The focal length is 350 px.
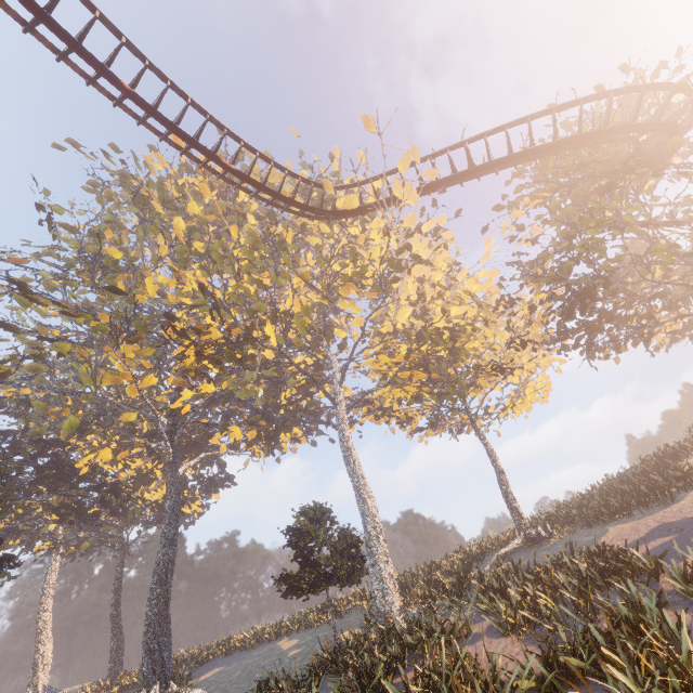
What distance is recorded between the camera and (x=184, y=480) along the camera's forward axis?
3541 cm

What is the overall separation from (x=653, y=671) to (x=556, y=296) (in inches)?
655

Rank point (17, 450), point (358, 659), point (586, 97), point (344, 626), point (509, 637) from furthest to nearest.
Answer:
1. point (17, 450)
2. point (344, 626)
3. point (586, 97)
4. point (358, 659)
5. point (509, 637)

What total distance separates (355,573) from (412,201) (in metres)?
19.8

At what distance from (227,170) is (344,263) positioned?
11739 mm

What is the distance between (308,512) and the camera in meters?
19.2

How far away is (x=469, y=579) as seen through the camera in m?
18.5

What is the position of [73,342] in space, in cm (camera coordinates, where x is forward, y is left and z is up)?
(1947, 1536, 21)

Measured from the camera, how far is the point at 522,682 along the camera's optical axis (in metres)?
6.68

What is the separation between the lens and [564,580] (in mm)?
11500

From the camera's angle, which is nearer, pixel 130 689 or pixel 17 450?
pixel 130 689

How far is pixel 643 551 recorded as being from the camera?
12.7 metres

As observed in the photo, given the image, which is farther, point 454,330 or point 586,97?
point 454,330

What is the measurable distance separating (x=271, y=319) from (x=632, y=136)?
19447 mm

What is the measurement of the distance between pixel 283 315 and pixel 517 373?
17981 mm

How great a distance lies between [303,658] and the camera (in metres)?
17.4

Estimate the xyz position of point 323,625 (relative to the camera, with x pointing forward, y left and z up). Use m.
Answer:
(22.06, 1.48, -17.75)

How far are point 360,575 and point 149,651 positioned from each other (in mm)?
12146

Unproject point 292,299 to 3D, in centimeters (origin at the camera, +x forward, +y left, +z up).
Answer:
(1941, 300, 264)

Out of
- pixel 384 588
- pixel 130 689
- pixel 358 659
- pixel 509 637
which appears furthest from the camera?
pixel 130 689

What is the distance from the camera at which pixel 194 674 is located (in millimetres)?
22469

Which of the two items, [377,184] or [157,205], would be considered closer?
[157,205]

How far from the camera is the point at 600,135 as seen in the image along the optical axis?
1437cm
